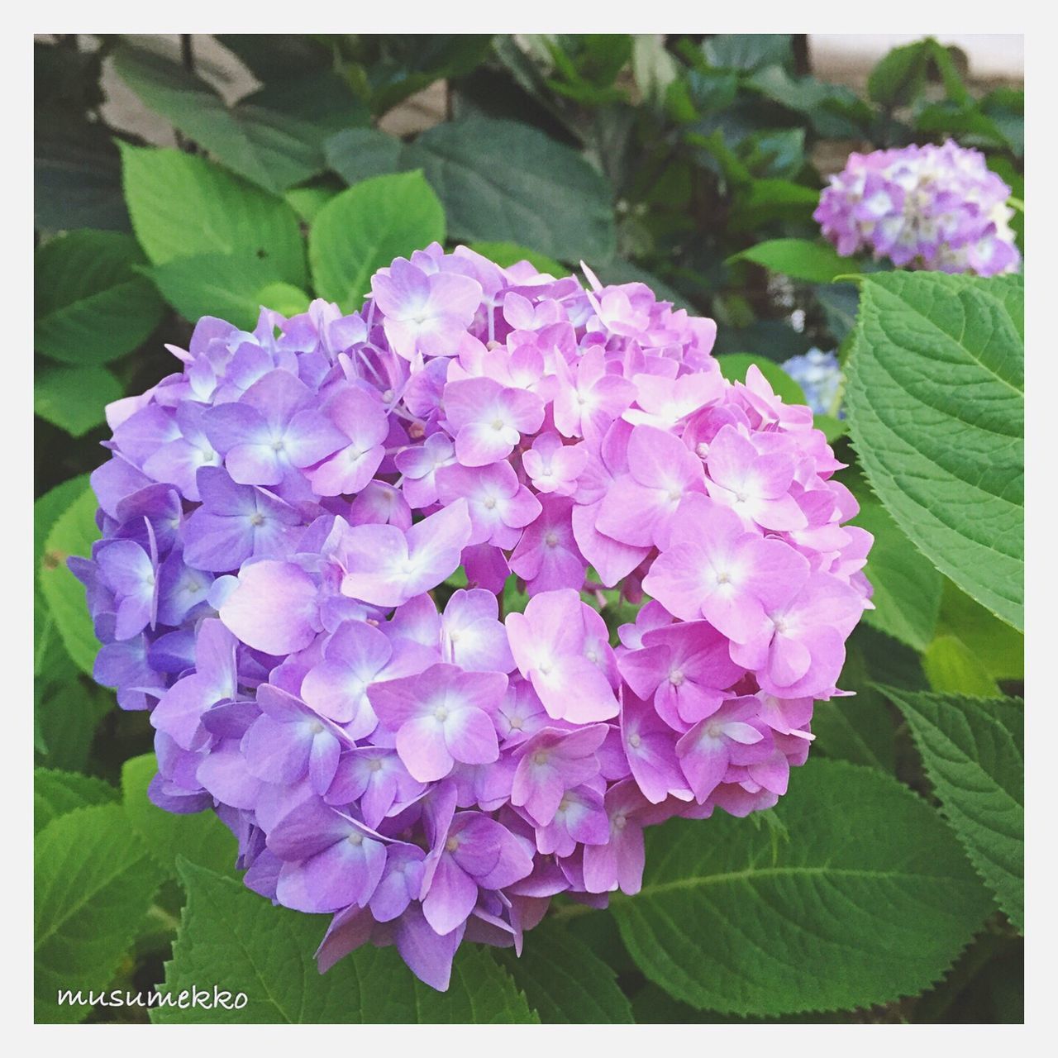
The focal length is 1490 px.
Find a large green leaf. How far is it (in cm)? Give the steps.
Position in the image: (804, 899)
Endpoints: (623, 931), (972, 871)
Size in pixels = sqrt((972 - 623)**2 + (931 - 871)**2) = 354 px
Real size ~ 9.5 cm
Depth = focal length * real size / size in pixels = 1490 * 9.5 / 354 = 40.0 cm
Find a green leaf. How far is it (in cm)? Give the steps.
Position in the image: (297, 974)
Endpoints: (177, 940), (536, 1019)
Size in pixels = sqrt((536 - 177)**2 + (1019 - 940)**2) = 368 px
Real size ~ 8.5 cm
Depth = focal length * real size / size in pixels = 1490 * 8.5 / 368 = 34.4 cm
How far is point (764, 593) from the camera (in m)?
0.304
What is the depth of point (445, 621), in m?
0.304
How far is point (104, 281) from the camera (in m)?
0.564
